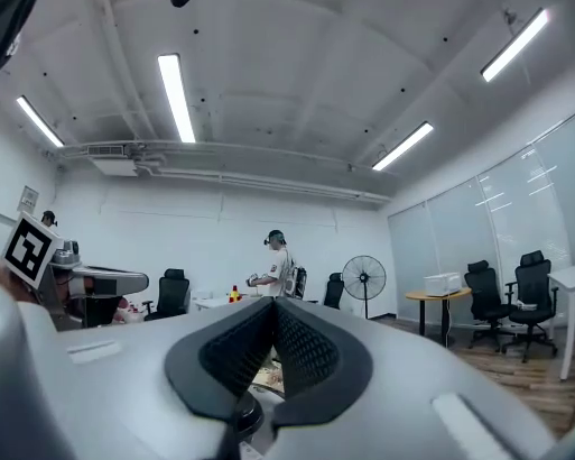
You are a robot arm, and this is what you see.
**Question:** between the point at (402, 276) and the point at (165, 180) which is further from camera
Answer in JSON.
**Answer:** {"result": "point at (402, 276)"}

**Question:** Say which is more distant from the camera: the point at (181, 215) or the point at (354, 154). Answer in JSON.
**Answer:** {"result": "point at (354, 154)"}

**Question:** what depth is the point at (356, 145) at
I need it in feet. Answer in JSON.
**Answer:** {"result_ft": 11.6}

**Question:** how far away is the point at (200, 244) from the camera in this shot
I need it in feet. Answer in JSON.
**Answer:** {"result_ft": 9.6}

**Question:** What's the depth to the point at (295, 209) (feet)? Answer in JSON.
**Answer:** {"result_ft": 12.0}

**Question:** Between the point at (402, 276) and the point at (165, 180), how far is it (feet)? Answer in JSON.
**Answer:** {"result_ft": 18.8}

